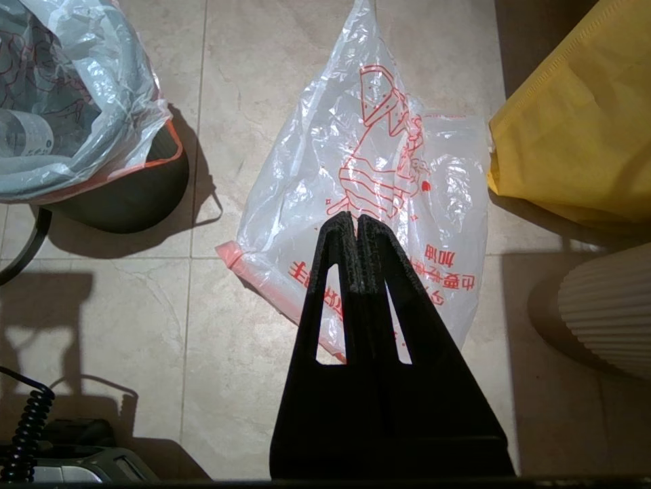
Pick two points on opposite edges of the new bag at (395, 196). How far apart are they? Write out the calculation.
Real size ≈ 32.9 cm
Edge pixels: (279, 132), (485, 245)
Size in pixels = √((485 - 279)² + (245 - 132)²) = 235 px
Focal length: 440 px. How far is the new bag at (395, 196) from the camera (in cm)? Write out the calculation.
Distance = focal length · real size / size in pixels = 440 · 32.9 / 235 = 61.6 cm
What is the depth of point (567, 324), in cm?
56.5
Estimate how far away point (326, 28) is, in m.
0.748
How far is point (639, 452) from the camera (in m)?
0.625
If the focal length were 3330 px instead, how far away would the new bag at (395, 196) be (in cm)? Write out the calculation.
Distance = focal length · real size / size in pixels = 3330 · 32.9 / 235 = 466.2 cm
